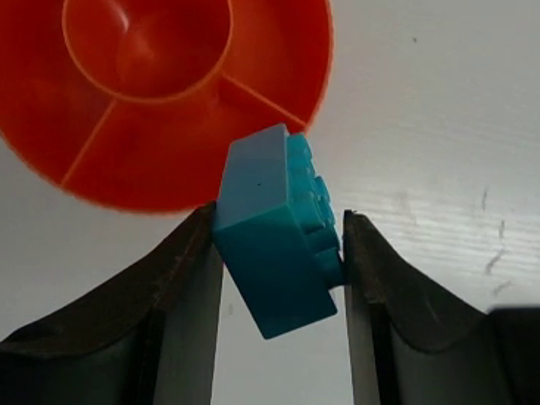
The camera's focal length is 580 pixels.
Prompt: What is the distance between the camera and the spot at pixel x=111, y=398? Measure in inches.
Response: approx. 2.7 inches

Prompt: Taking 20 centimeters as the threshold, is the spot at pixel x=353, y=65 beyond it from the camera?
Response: yes

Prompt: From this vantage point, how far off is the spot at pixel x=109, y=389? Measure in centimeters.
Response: approx. 6.8 centimeters

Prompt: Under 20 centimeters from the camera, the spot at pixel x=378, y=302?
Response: yes

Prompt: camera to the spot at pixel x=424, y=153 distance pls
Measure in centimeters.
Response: approx. 34.3 centimeters

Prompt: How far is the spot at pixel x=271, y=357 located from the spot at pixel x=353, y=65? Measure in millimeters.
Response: approx. 178 millimeters

